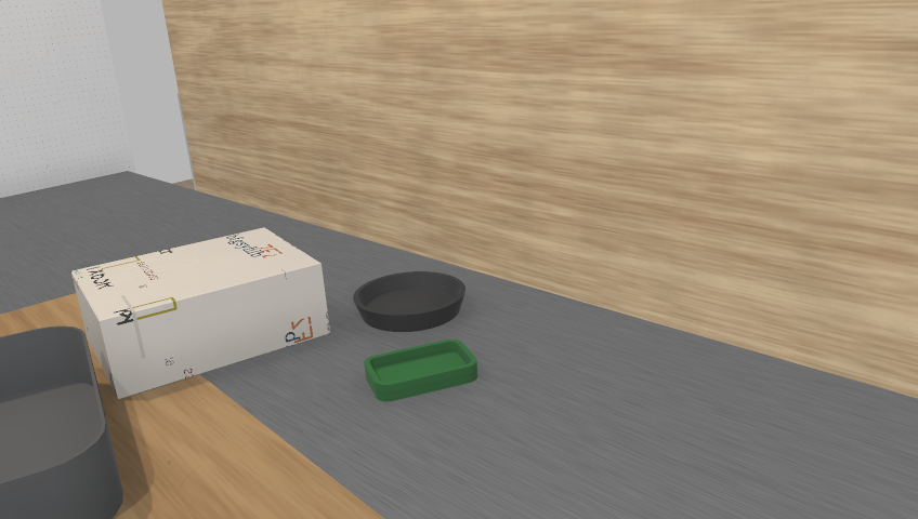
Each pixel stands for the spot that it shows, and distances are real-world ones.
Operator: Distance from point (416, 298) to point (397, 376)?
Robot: 5.0in
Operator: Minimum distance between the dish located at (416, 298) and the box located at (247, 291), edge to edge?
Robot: 1.0in
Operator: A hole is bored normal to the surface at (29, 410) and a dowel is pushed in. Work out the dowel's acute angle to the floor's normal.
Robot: 0°
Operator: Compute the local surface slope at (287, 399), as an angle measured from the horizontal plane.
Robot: 0°
